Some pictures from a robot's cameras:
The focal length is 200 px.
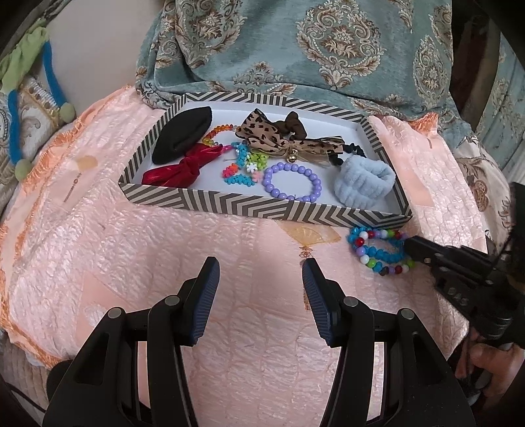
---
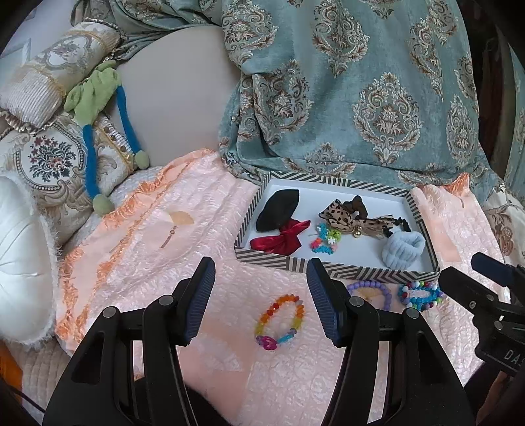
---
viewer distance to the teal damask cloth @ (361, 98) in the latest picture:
16 inches.
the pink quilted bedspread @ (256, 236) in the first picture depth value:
8 inches.
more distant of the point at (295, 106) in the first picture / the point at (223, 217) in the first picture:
The point at (295, 106) in the first picture.
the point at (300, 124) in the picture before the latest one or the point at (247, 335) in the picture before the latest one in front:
The point at (247, 335) in the picture before the latest one.
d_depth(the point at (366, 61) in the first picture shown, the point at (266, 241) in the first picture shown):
5 inches.
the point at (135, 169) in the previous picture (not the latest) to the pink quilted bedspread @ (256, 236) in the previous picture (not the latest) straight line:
6 inches.
